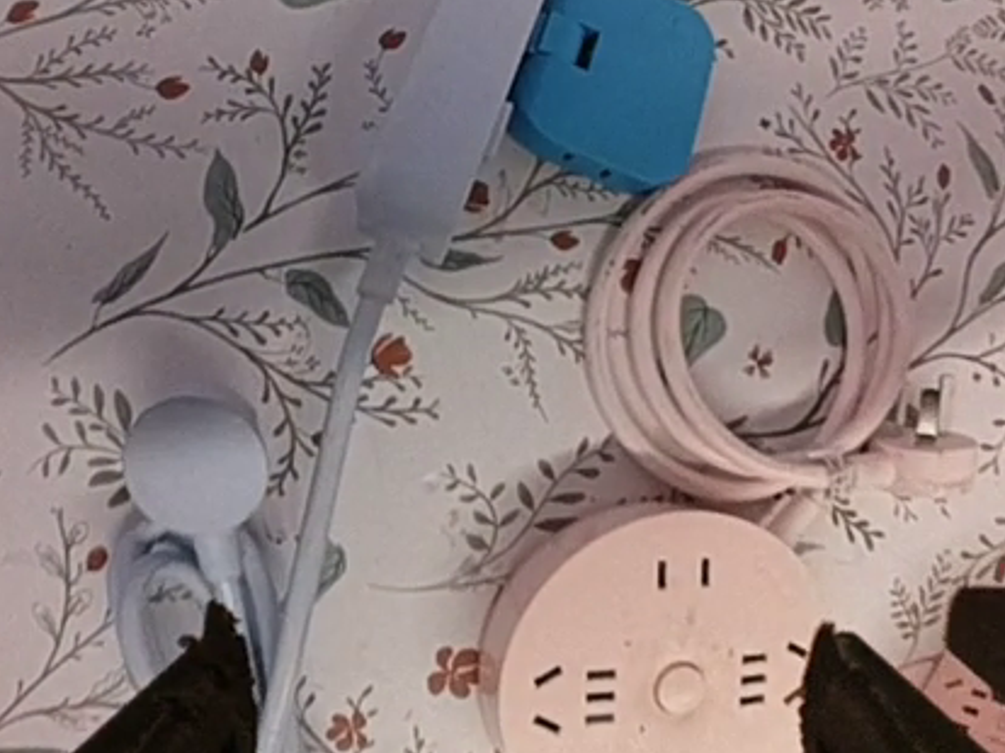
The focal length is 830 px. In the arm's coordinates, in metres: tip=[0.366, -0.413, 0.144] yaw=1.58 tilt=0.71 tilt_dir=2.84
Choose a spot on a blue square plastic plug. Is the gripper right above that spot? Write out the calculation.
Blue square plastic plug: at (608, 81)
Spot straight below the gripper: (411, 549)
Offset right in the picture: about 0.052 m
Offset up in the picture: about 0.135 m
Picture right, in the arm's axes = (cos(yaw), sin(yaw)) = (cos(1.58), sin(1.58)) = (-0.009, 1.000)
Picture up, in the arm's axes = (-sin(yaw), cos(yaw)) = (-1.000, -0.009)
Move = offset right * picture right + offset up * picture up = 0.052 * (-0.009, 1.000) + 0.135 * (-1.000, -0.009) = (-0.135, 0.051) m
Goal = tip + move = (0.366, -0.413) + (-0.135, 0.051) = (0.231, -0.362) m
Length of the move = sqrt((-0.135)^2 + 0.051^2) = 0.144 m
Lined up (within 0.02 m)? 0.144 >= 0.02, so no
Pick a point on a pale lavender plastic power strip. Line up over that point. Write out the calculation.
Pale lavender plastic power strip: at (474, 30)
Spot straight below the gripper: (411, 549)
Offset right in the picture: about 0.007 m
Offset up in the picture: about 0.134 m
Picture right, in the arm's axes = (cos(yaw), sin(yaw)) = (cos(1.58), sin(1.58)) = (-0.009, 1.000)
Picture up, in the arm's axes = (-sin(yaw), cos(yaw)) = (-1.000, -0.009)
Move = offset right * picture right + offset up * picture up = 0.007 * (-0.009, 1.000) + 0.134 * (-1.000, -0.009) = (-0.134, 0.006) m
Goal = tip + move = (0.366, -0.413) + (-0.134, 0.006) = (0.232, -0.407) m
Length of the move = sqrt((-0.134)^2 + 0.006^2) = 0.134 m
Lined up already (within 0.02 m)? 0.134 >= 0.02, so no
